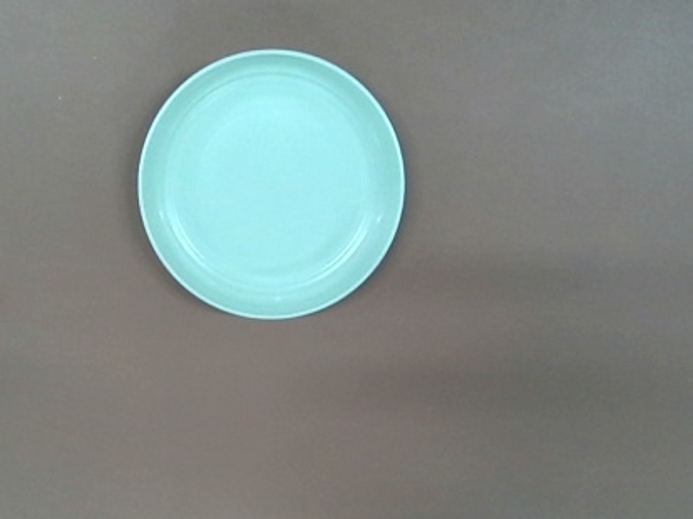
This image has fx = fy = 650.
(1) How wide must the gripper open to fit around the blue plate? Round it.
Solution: 20 centimeters
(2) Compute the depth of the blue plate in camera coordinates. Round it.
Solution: 50 centimeters
